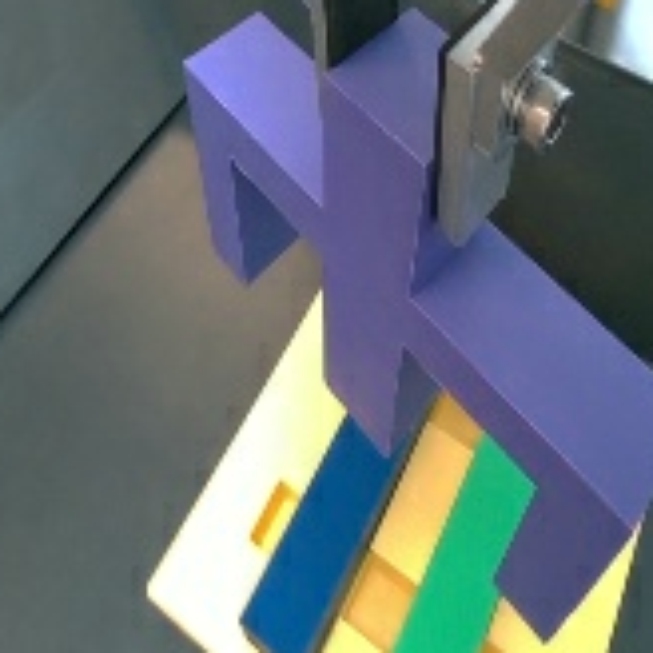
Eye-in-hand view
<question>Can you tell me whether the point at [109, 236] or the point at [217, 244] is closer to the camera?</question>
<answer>point at [217, 244]</answer>
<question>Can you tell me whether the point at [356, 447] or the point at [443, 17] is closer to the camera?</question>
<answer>point at [356, 447]</answer>
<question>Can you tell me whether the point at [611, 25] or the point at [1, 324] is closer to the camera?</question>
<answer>point at [611, 25]</answer>
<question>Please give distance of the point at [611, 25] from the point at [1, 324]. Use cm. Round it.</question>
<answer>49</answer>
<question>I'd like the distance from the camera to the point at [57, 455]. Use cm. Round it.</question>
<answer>46</answer>
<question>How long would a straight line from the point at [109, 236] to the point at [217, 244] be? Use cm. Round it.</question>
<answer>32</answer>
